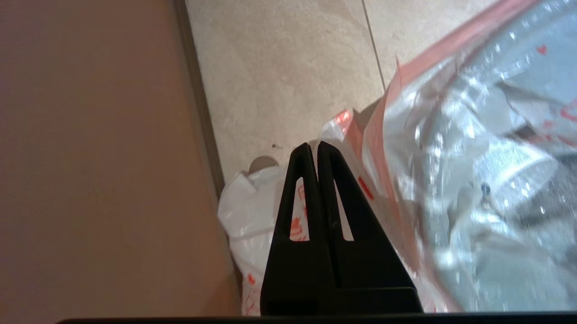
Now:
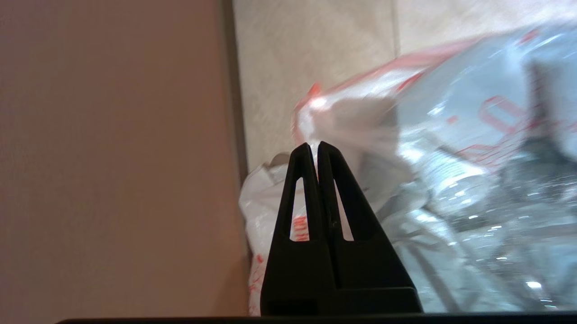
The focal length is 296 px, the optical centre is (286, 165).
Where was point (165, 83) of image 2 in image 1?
[112, 82]
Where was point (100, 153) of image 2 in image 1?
[25, 162]
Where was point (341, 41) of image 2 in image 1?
[308, 26]
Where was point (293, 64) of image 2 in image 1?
[259, 58]
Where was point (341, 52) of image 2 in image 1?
[309, 38]
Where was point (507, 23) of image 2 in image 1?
out of view
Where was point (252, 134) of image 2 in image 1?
[224, 141]
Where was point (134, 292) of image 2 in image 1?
out of view
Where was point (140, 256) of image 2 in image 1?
[96, 294]
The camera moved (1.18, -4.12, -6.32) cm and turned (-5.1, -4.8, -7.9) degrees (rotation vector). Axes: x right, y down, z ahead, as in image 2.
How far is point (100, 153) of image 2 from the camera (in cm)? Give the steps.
In image 1: (25, 162)
Lens distortion: small
Without the rotation = (25, 162) rotated by (5.1, 4.8, 7.9) degrees = (68, 104)
Disparity in y = 104 - 153 = -49 px
Pixels from centre = 104 - 165 = -61 px
Depth = (focal length * move down - pixels from centre * move ahead) / disparity = (296 * (-4.12) - (-61) * (-6.32)) / (-49) = (-1219.52 - 385.52) / (-49) = -1605.04 / (-49) = 32.8 cm
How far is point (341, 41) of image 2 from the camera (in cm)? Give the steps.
In image 1: (308, 26)
Lens distortion: small
Without the rotation = (308, 26) rotated by (5.1, 4.8, 7.9) degrees = (357, -3)
Disparity in y = -3 - 41 = -44 px
Pixels from centre = -3 - 165 = -168 px
Depth = (focal length * move down - pixels from centre * move ahead) / disparity = (296 * (-4.12) - (-168) * (-6.32)) / (-44) = (-1219.52 - 1061.76) / (-44) = -2281.28 / (-44) = 51.8 cm
